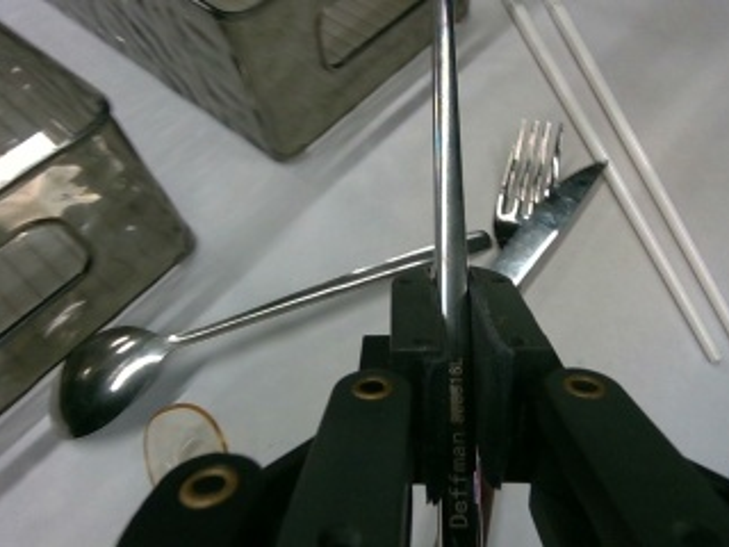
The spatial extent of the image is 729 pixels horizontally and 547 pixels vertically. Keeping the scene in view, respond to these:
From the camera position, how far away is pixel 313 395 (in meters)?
0.184

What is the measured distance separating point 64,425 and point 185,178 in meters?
0.116

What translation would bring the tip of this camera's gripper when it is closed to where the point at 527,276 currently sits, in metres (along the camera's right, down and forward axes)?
(0.047, -0.006, 0.084)

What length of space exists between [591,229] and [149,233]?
17.8 cm

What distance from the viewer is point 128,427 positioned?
186 mm

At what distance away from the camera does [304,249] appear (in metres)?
0.215

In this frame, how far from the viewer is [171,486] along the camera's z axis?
2.30 inches

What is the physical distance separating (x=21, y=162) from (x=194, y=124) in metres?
0.118

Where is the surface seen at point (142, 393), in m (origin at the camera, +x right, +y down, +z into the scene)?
(-0.082, 0.045, 0.191)

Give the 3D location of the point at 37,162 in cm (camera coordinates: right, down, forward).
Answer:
(-9.2, -3.1, 14.8)

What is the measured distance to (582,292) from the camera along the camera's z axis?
7.52 inches

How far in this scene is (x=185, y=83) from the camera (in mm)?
249

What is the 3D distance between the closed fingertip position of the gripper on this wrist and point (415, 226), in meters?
0.106

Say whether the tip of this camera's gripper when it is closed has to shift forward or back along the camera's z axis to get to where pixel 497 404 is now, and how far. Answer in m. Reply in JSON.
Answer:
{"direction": "back", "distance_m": 0.036}

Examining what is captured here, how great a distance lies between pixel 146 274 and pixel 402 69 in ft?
0.533

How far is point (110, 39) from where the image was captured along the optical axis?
283 mm

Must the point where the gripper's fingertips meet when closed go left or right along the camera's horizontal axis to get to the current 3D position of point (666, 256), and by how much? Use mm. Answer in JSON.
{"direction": "right", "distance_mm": 106}

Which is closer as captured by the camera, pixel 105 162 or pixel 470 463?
pixel 470 463

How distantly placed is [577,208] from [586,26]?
0.417 ft

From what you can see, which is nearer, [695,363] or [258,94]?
[695,363]

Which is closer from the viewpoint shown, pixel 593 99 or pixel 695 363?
pixel 695 363

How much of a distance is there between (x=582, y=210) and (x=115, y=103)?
24.2 centimetres

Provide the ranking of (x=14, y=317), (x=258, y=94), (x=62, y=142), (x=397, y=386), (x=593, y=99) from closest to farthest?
(x=397, y=386)
(x=62, y=142)
(x=14, y=317)
(x=258, y=94)
(x=593, y=99)

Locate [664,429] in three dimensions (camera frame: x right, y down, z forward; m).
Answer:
(0.105, 0.055, 0.163)

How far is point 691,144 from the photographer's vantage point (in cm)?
22.0

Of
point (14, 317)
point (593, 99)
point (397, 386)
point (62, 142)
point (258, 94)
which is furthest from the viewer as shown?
point (593, 99)

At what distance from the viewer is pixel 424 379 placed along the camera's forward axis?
79 millimetres
